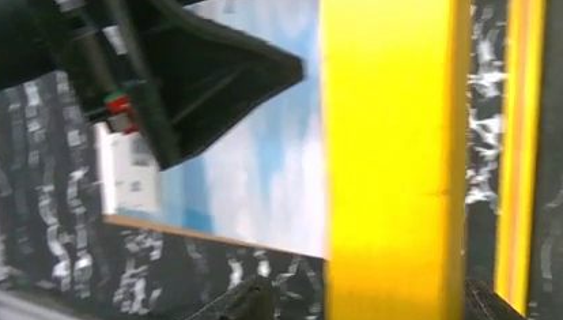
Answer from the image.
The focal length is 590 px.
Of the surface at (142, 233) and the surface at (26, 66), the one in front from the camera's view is the surface at (26, 66).
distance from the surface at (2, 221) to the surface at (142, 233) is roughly 24.3 centimetres
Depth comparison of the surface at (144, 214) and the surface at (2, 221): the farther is the surface at (2, 221).
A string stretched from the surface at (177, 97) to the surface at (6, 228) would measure 60.3 centimetres.
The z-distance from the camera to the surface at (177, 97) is 26.1 centimetres.
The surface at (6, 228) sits 77.9 centimetres from the camera.
